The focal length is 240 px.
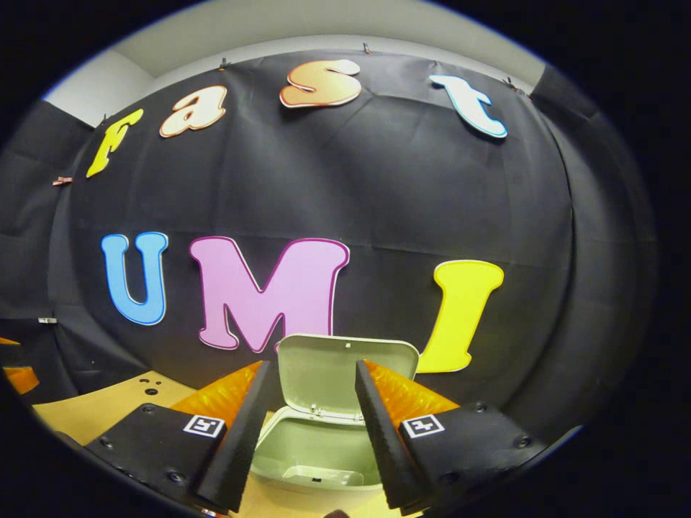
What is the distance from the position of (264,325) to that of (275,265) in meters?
0.152

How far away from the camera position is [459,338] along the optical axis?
1.469 feet

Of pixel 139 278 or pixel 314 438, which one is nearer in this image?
pixel 314 438

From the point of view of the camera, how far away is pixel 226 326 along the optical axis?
0.462 meters

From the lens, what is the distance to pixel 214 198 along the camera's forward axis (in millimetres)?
433

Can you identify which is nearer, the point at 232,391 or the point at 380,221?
the point at 232,391

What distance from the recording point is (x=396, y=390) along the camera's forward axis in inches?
4.00

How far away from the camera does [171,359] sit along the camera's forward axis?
1.692ft

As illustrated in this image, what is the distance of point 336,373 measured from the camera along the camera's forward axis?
0.973 ft

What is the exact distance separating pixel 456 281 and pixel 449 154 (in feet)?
0.982

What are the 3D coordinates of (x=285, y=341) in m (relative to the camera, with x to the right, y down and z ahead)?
(-0.080, 0.129, 0.295)

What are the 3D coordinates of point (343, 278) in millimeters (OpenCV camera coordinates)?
(-3, 41, 439)

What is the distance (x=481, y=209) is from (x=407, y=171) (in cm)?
17.7

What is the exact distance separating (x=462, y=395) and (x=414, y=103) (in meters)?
0.856

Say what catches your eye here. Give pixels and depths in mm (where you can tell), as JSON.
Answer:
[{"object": "upright lid", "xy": [343, 373], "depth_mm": 295}, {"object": "bin", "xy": [314, 450]}]

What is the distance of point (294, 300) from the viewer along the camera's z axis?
445 millimetres

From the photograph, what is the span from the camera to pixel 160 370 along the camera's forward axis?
1.837 ft

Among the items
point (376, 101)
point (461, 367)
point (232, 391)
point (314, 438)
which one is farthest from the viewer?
point (461, 367)
